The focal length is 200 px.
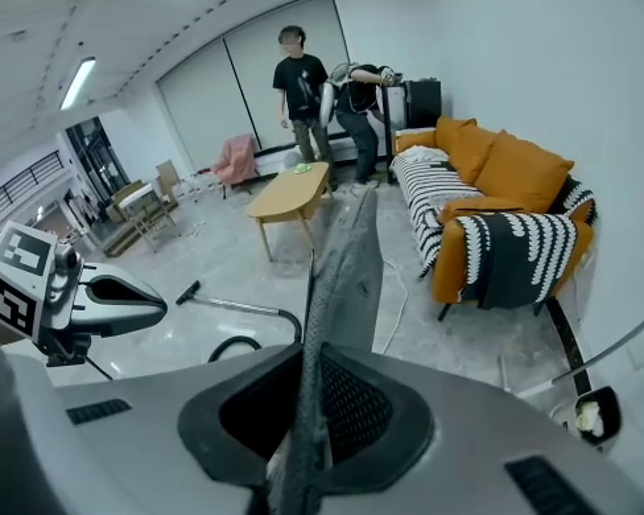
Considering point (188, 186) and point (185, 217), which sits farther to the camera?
point (188, 186)

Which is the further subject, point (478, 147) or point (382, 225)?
point (382, 225)

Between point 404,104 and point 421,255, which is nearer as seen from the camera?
point 421,255

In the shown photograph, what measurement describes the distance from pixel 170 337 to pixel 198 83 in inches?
156.80

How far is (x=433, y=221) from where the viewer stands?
87.3cm

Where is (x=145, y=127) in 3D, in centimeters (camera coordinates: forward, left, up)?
(289.4, 379.8, 280.4)

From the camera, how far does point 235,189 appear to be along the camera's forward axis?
11.231 feet

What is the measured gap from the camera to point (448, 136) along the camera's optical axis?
134.8 cm

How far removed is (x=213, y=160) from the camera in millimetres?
3445

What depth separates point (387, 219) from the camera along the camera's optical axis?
1643 mm

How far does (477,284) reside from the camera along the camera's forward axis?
64.0cm

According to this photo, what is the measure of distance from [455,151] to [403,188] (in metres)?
0.49

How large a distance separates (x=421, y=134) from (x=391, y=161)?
1.388 ft

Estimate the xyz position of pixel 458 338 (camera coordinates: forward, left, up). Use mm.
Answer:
(824, -650, -389)

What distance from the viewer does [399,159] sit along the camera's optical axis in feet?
5.56

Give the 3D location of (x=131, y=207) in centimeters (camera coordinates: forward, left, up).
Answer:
(195.2, 252.8, 63.6)

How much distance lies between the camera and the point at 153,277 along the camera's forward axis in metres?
1.79

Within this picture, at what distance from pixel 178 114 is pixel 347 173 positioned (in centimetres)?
355.7

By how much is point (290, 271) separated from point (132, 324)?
127.5 cm

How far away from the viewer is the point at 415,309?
99.9 centimetres

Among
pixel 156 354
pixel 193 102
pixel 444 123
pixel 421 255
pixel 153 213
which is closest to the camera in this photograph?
pixel 421 255

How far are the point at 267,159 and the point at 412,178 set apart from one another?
2.70 meters

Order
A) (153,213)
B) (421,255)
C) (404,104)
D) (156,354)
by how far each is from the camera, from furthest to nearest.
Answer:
(153,213)
(404,104)
(156,354)
(421,255)
